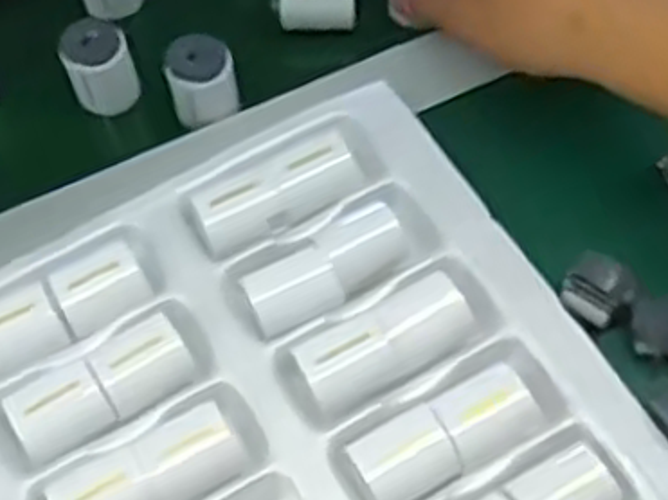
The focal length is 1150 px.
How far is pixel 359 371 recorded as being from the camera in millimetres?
448

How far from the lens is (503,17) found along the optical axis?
0.48m

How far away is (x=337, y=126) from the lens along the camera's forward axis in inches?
19.97

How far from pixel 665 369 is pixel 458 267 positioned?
9.4 centimetres

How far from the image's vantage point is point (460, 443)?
1.421 feet

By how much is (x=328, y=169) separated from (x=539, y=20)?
0.11m

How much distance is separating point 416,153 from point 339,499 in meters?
0.16

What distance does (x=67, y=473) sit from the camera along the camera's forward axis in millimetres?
433

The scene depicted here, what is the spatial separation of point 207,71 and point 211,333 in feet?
0.43

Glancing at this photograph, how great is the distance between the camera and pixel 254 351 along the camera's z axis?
1.514 feet

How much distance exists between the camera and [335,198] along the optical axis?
1.641ft

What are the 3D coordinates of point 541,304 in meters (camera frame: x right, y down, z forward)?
(0.083, 0.022, 0.464)

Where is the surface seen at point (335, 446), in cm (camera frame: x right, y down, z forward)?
(0.1, 7.5, 43.5)

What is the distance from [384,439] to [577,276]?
0.356 ft

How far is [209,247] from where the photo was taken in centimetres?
48.7

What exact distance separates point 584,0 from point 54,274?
23.9 centimetres

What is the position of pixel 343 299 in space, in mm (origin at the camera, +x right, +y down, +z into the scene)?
(4, 20, 467)

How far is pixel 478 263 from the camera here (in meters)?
0.47
